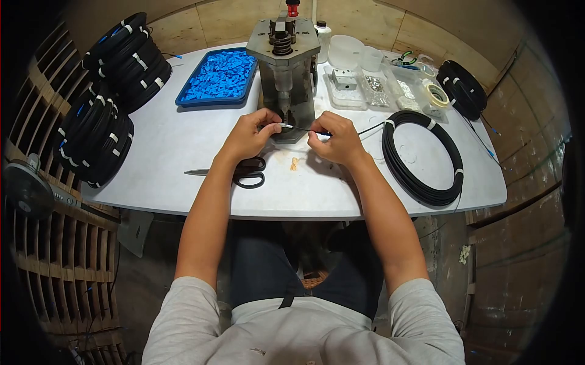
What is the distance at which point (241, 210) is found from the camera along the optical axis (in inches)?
14.98

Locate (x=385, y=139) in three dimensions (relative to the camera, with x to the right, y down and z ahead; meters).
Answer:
(0.242, -0.115, 0.426)

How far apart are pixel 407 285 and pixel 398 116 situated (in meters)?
0.44

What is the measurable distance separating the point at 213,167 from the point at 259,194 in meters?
0.11

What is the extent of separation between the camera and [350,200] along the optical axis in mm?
386

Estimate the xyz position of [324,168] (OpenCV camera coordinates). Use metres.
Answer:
(0.075, -0.036, 0.420)

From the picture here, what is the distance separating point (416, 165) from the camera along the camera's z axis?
42.2 cm

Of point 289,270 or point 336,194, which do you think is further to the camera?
point 289,270

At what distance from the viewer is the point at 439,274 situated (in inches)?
35.64

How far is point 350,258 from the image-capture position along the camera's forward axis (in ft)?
1.70

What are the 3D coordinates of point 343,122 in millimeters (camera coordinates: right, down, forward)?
(98, -116, 328)

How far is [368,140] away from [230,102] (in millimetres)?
393

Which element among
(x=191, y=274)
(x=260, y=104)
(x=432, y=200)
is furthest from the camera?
(x=260, y=104)

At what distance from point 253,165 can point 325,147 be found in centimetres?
16.7

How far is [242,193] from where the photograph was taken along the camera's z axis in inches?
15.41

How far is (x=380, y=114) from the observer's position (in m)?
0.49

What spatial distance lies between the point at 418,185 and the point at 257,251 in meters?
0.43

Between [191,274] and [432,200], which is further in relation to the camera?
[432,200]

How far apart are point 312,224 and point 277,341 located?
2.940ft

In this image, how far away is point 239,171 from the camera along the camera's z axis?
1.354 feet

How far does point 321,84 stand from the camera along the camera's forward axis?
53.0cm

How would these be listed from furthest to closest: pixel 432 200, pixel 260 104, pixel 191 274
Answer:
1. pixel 260 104
2. pixel 432 200
3. pixel 191 274

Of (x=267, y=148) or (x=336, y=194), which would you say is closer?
(x=336, y=194)
